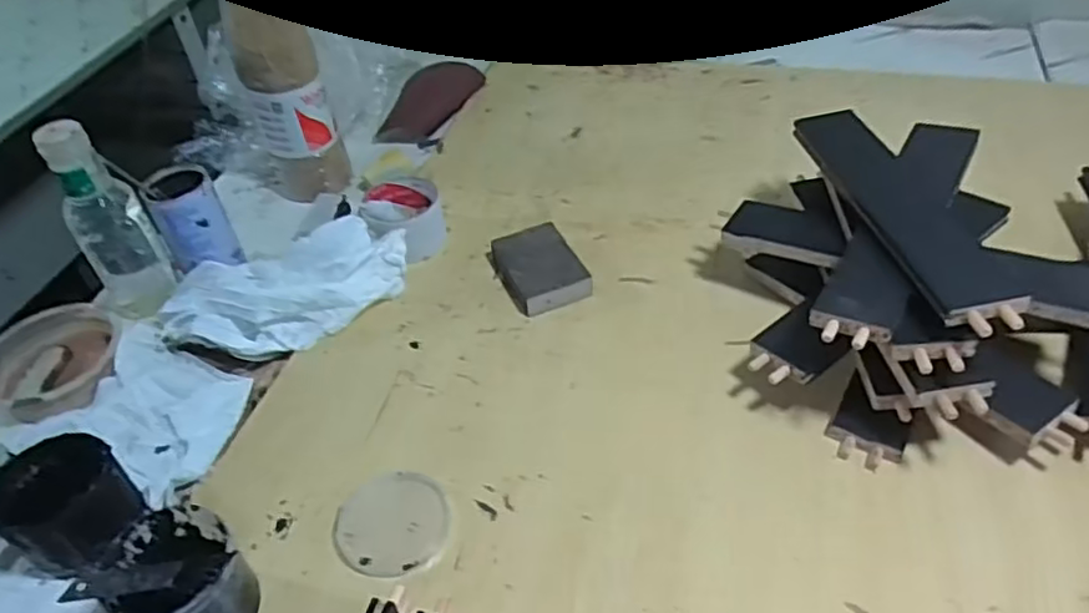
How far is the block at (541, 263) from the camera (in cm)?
75.7
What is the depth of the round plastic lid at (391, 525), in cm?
56.7
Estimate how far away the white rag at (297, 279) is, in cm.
74.7
